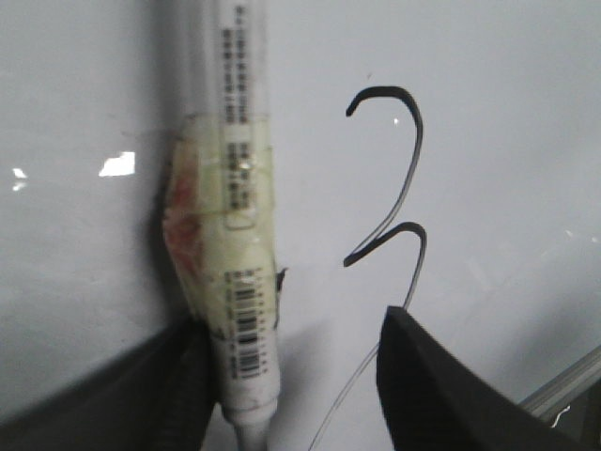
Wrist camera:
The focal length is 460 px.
The camera sees point (408,149) at a depth of 0.141 metres.
The camera is separated from the taped white marker pen at (239,236) by 0.087 metres.
Relative to the camera, point (107,320) sits at a depth of 0.101 metres.
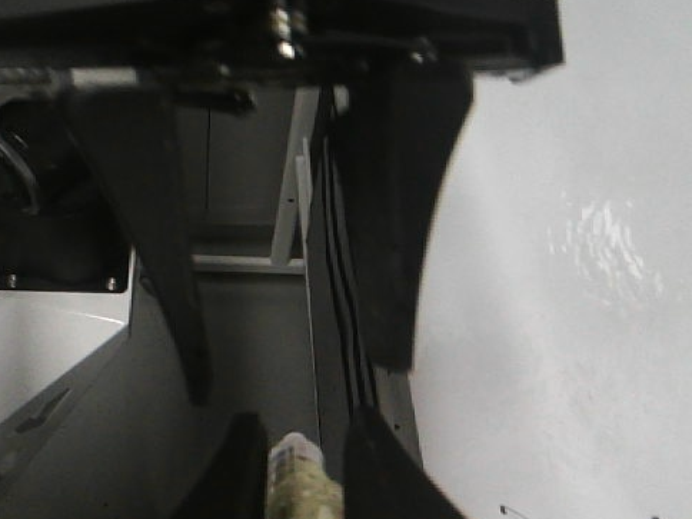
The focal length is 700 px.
The camera sees the marker at (303,509) at a depth of 0.095 metres.
The camera is separated from point (119,25) by 0.137 metres.
Relative to the camera, point (652,230) sits at a depth of 0.359 metres.
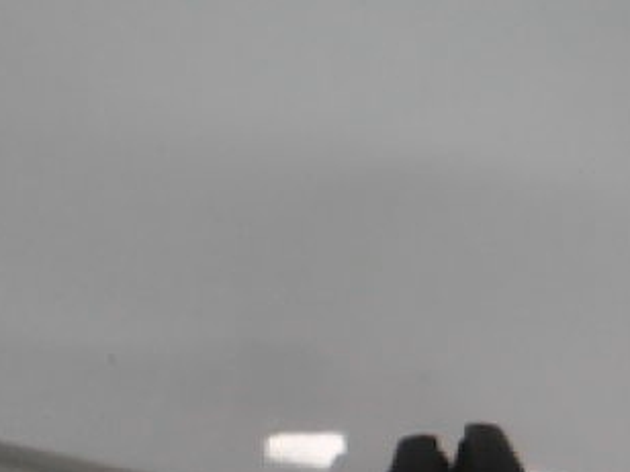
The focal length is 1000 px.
The camera sees the board at (510,174) at a depth of 0.163 metres.
The camera is separated from point (608,219) by 0.161 metres.
Relative to the camera, point (246,323) sits at a depth of 0.165 metres.
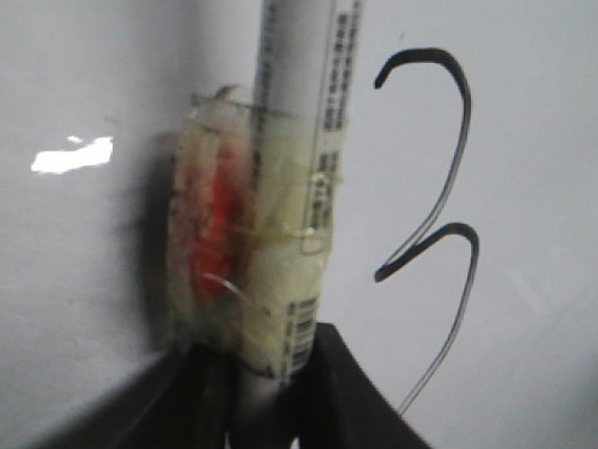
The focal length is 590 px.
The camera sees the white marker pen at (298,174) at a depth of 0.085 metres.
The camera is separated from point (131,350) by 0.113 metres.
Relative to the camera, point (274,231) sits at a depth of 0.088 metres.
